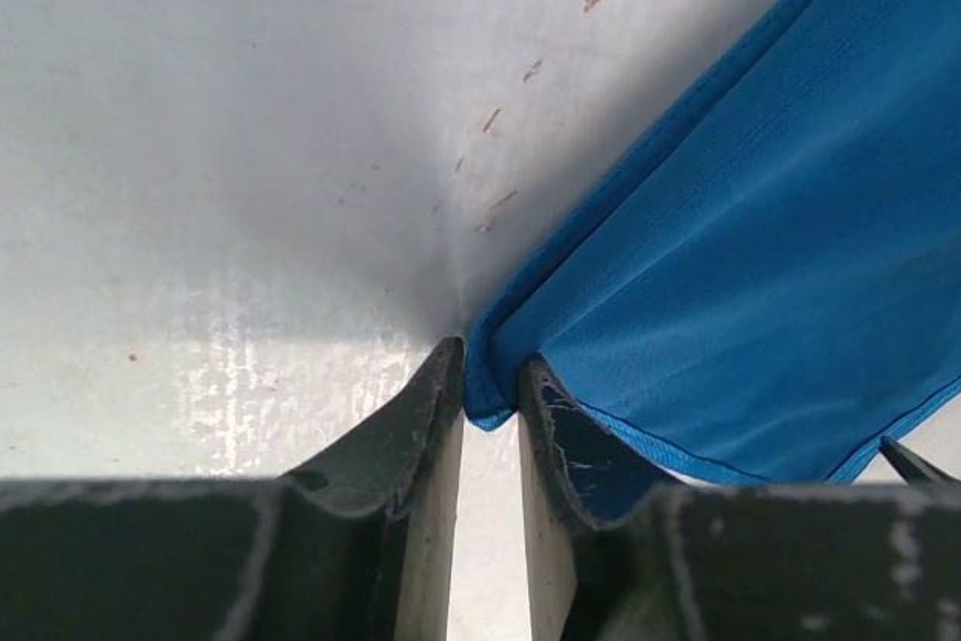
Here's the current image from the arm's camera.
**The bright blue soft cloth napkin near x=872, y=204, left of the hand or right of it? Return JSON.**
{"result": "right"}

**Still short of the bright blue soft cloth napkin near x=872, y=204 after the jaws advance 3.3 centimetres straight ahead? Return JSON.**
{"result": true}

